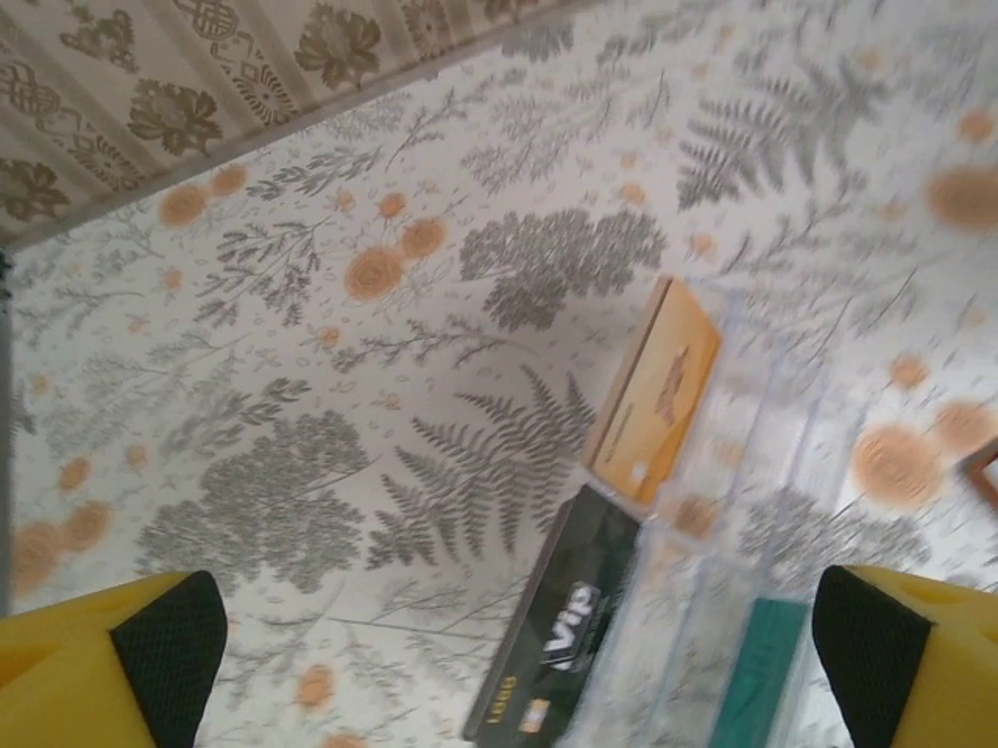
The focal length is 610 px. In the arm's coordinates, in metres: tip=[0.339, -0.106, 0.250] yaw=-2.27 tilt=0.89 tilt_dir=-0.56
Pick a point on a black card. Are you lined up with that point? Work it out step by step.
Black card: pixel (562, 630)
Going straight down, the gripper lands at: (580, 625)
Gap right in the picture ~ -0.006 m
Gap up in the picture ~ -0.001 m
Picture right, in the arm's axes = (cos(yaw), sin(yaw)) = (cos(-2.27), sin(-2.27)) = (-0.644, -0.765)
Picture up, in the arm's axes = (-sin(yaw), cos(yaw)) = (0.765, -0.644)
Move = gap right * picture right + gap up * picture up = -0.006 * (-0.644, -0.765) + (-0.001) * (0.765, -0.644) = (0.003, 0.005) m
New position = tip + move = (0.339, -0.106) + (0.003, 0.005) = (0.342, -0.101) m
Distance to move = sqrt(0.003**2 + 0.005**2) = 0.006 m
Lined up (within 0.02 m)? 0.006 < 0.02, so yes
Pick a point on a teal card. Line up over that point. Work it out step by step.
Teal card: pixel (772, 673)
Going straight down, the gripper lands at: (580, 625)
Gap right in the picture ~ 0.079 m
Gap up in the picture ~ -0.020 m
Picture right, in the arm's axes = (cos(yaw), sin(yaw)) = (cos(-2.27), sin(-2.27)) = (-0.644, -0.765)
Picture up, in the arm's axes = (-sin(yaw), cos(yaw)) = (0.765, -0.644)
Move = gap right * picture right + gap up * picture up = 0.079 * (-0.644, -0.765) + (-0.020) * (0.765, -0.644) = (-0.066, -0.048) m
New position = tip + move = (0.339, -0.106) + (-0.066, -0.048) = (0.273, -0.154) m
Distance to move = sqrt((-0.066)**2 + (-0.048)**2) = 0.082 m
Lined up already (within 0.02 m)? 0.082 >= 0.02, so no
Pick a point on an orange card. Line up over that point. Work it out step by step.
Orange card: pixel (665, 396)
Going straight down, the gripper lands at: (580, 625)
Gap right in the picture ~ 0.039 m
Gap up in the picture ~ 0.084 m
Picture right, in the arm's axes = (cos(yaw), sin(yaw)) = (cos(-2.27), sin(-2.27)) = (-0.644, -0.765)
Picture up, in the arm's axes = (-sin(yaw), cos(yaw)) = (0.765, -0.644)
Move = gap right * picture right + gap up * picture up = 0.039 * (-0.644, -0.765) + 0.084 * (0.765, -0.644) = (0.039, -0.084) m
New position = tip + move = (0.339, -0.106) + (0.039, -0.084) = (0.378, -0.190) m
Distance to move = sqrt(0.039**2 + (-0.084)**2) = 0.093 m
Lined up already (within 0.02 m)? 0.093 >= 0.02, so no
